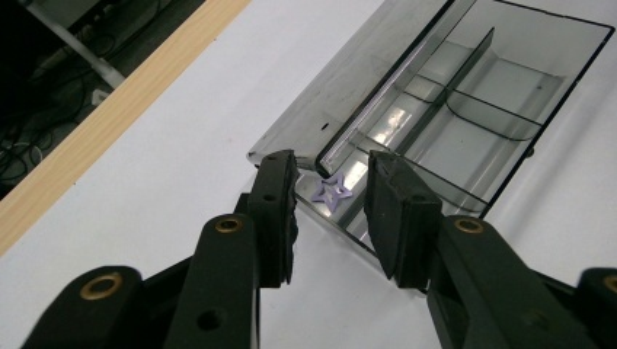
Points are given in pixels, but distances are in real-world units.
Q: How far do you reckon pixel (165, 29) is from pixel (168, 172)? Tell me briefly.
A: approx 157.7cm
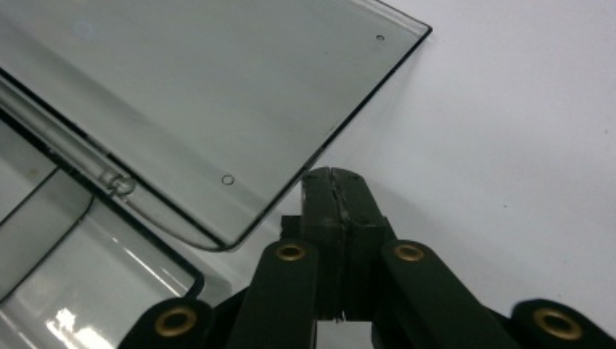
Q: How far do you reckon pixel (377, 65) is from pixel (509, 0)? Tell me briefly.
A: approx 6.8cm
